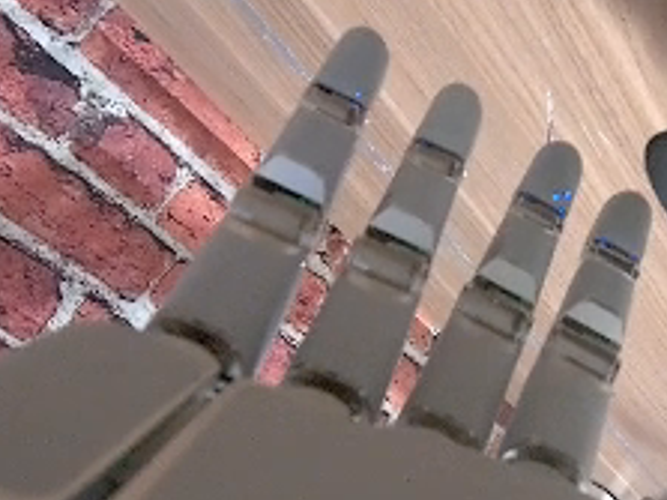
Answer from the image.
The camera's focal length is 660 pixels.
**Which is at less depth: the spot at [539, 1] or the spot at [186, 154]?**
The spot at [539, 1].

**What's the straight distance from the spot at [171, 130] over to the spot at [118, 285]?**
5.6 inches.

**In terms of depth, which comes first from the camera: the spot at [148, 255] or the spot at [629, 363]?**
The spot at [629, 363].

